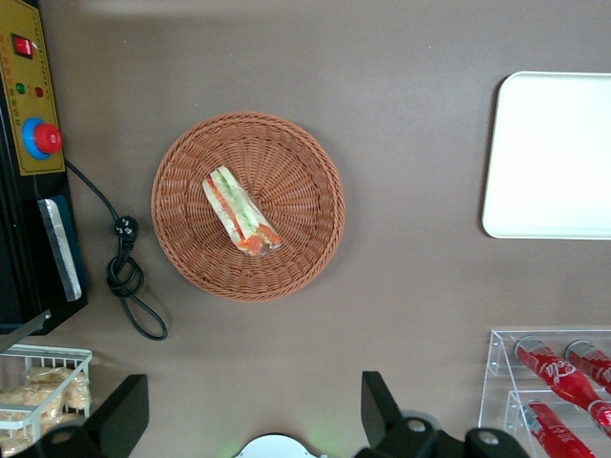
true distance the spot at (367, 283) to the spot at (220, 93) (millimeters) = 399
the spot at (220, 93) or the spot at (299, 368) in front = spot at (220, 93)
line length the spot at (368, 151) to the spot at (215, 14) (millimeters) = 317
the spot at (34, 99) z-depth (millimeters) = 524
